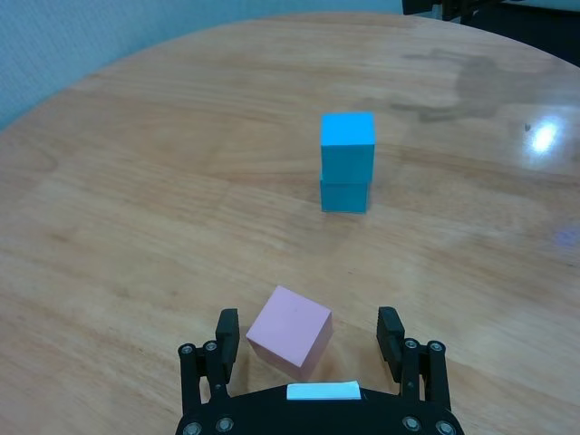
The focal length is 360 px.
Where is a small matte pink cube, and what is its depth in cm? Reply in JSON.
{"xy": [290, 327], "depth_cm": 16.5}
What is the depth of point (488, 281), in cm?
19.9
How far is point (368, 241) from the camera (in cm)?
22.5
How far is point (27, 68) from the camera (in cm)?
37.4
